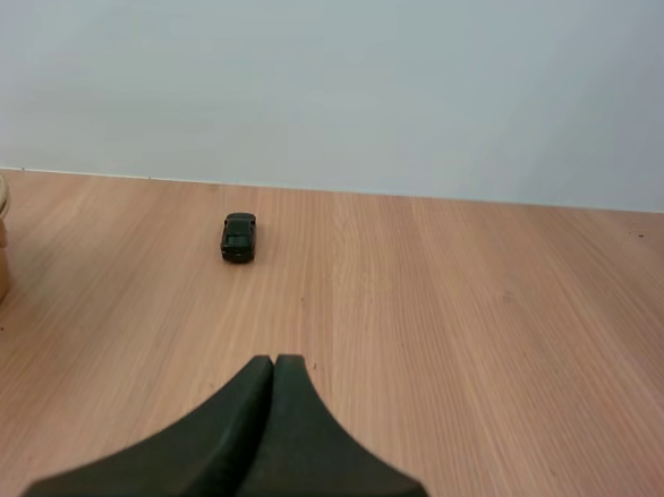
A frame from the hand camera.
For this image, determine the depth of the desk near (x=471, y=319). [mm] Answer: approx. 331 mm
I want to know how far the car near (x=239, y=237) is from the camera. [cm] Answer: approx. 36.3 cm
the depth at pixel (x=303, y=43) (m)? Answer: approx. 0.402 m
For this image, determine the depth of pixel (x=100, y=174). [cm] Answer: approx. 47.5 cm
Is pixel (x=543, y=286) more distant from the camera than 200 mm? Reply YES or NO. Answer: YES
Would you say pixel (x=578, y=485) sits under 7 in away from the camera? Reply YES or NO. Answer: NO
